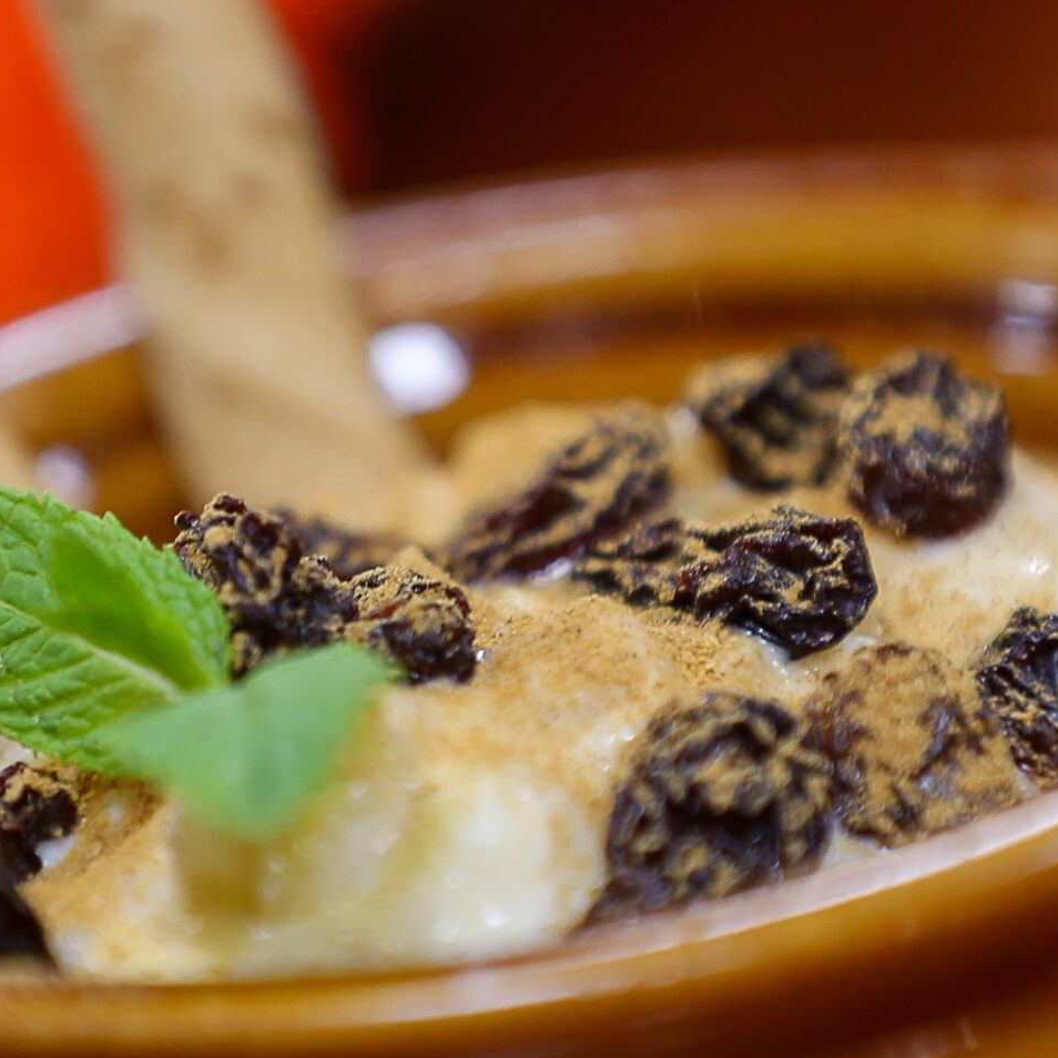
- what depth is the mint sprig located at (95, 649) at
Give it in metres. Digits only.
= 0.187
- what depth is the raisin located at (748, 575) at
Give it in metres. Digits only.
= 0.197
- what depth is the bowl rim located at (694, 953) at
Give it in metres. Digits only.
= 0.152
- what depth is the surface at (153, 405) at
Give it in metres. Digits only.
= 0.243
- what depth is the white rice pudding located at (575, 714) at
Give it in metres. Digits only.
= 0.185
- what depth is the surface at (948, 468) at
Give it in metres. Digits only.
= 0.205
